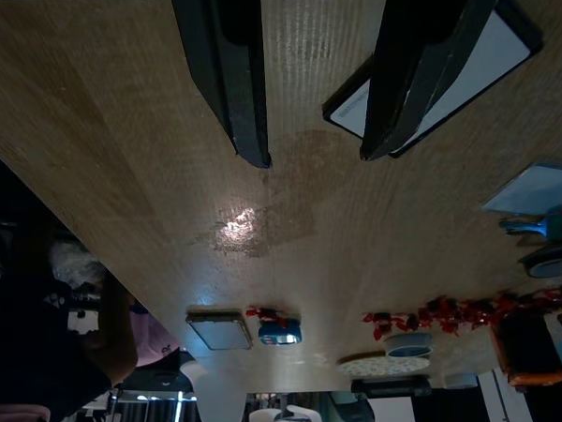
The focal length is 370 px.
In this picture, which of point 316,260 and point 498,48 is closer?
point 498,48

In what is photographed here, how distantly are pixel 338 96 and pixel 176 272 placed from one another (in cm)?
26.5

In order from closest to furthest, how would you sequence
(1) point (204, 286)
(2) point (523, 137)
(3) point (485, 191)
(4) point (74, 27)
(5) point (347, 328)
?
1. (4) point (74, 27)
2. (2) point (523, 137)
3. (3) point (485, 191)
4. (1) point (204, 286)
5. (5) point (347, 328)

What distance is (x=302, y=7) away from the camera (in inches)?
6.35

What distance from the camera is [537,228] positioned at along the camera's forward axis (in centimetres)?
31.3

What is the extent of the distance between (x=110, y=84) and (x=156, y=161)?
0.061m

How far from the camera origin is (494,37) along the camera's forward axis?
0.566 ft

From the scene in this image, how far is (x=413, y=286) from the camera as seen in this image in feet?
1.431

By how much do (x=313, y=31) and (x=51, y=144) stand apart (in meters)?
0.170

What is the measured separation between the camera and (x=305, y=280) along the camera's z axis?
16.37 inches

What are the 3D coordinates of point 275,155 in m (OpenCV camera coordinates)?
(-0.003, -0.035, 0.241)

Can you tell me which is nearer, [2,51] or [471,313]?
[2,51]

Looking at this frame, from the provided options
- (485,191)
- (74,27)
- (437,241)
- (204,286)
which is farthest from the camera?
(204,286)

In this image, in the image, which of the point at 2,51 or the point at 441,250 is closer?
the point at 2,51

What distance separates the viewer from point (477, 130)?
22.8 centimetres

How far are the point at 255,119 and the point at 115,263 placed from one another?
0.335 meters

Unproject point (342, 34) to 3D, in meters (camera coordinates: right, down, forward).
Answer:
(0.028, -0.080, 0.172)

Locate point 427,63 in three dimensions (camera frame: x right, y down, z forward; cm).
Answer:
(2.7, -2.7, 7.0)

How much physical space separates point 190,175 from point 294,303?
269 millimetres

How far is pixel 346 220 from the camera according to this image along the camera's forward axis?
1.018ft

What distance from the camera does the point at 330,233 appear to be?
0.328 meters

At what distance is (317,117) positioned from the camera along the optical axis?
21.5 centimetres
